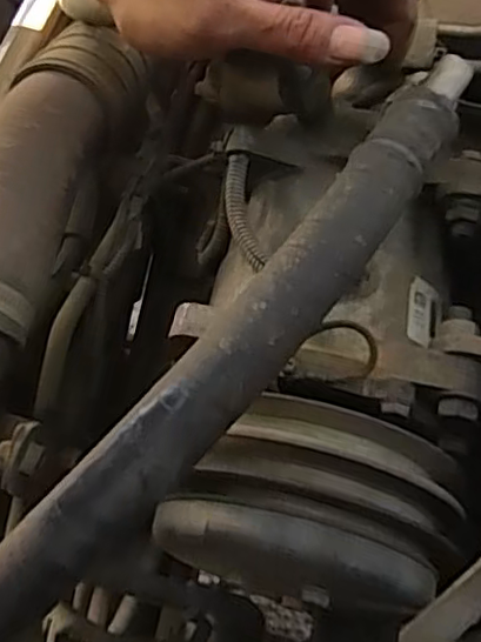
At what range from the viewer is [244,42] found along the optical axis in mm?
274

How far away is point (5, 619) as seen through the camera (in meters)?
0.226

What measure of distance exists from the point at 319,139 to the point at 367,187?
104 millimetres

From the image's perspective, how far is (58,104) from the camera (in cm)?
35.8

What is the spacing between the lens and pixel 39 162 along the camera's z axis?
0.339 m

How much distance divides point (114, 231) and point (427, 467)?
0.244 metres

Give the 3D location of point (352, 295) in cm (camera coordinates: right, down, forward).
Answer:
(4.5, -1.2, 29.7)

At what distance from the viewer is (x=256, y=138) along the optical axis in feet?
1.088

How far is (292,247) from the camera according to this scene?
0.752 ft

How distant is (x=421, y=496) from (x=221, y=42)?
0.189m

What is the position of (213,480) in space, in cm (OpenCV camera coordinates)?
(-1.1, 5.6, 27.7)

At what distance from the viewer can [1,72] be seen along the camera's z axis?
452 mm

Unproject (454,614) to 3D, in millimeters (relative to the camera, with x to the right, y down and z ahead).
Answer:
(54, 73, 205)

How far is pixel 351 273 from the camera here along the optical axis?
23.1 centimetres

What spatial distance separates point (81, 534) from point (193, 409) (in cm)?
4.8

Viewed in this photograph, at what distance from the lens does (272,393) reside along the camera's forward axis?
275 mm
